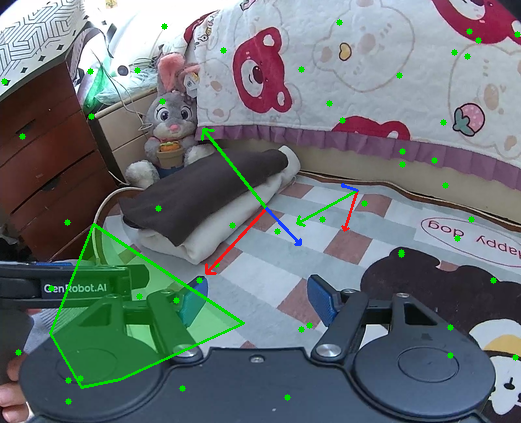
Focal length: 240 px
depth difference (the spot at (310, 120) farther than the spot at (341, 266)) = 177 mm
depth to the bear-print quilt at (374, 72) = 374 mm
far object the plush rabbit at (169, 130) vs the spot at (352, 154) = the plush rabbit at (169, 130)
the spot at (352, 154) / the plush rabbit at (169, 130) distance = 598 mm
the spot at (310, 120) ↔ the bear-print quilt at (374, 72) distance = 213 mm
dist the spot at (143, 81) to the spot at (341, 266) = 1015 mm
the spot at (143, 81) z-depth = 803 mm
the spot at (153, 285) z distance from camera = 442 mm
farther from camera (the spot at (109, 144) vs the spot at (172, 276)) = the spot at (109, 144)
